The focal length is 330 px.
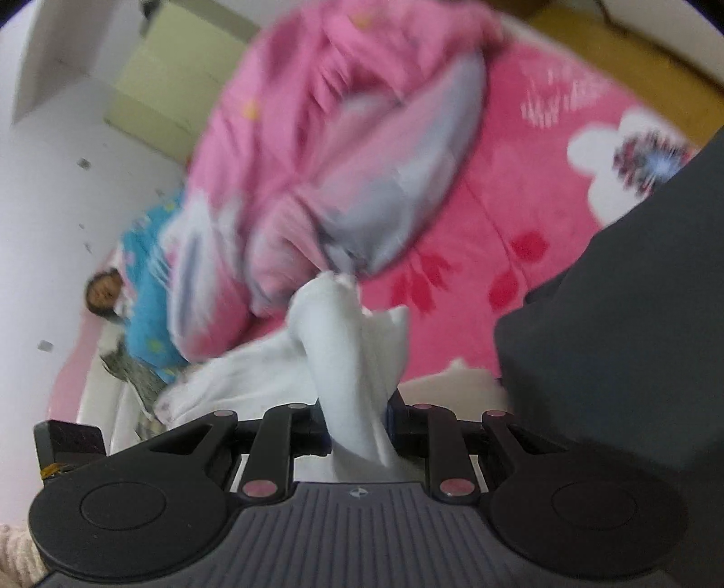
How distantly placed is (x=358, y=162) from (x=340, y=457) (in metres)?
0.53

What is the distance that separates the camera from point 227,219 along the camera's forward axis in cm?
61.5

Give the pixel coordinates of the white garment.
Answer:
(349,353)

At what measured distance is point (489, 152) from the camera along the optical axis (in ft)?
1.48

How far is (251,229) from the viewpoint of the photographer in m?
0.64

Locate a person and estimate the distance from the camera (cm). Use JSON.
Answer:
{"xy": [107, 292], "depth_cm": 121.3}

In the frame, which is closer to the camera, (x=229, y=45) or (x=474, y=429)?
(x=474, y=429)

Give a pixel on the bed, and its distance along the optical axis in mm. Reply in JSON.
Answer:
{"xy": [521, 217], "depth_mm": 378}

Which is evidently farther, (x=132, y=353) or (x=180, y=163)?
(x=180, y=163)

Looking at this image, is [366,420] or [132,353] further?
[132,353]

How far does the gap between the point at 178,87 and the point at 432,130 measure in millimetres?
1768

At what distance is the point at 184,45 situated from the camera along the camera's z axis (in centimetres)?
119.1

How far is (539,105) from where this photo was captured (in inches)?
15.95

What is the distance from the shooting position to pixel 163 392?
1.12m

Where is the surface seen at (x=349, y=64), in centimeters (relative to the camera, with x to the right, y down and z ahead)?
(-1.9, -50.1, 54.7)

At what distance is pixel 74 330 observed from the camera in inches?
49.06

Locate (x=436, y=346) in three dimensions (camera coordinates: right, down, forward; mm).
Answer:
(95, 37, 416)

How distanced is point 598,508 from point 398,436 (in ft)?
0.18

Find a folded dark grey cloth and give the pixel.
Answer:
(625, 326)

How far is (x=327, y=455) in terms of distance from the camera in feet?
0.31

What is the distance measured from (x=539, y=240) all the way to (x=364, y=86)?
0.49 metres
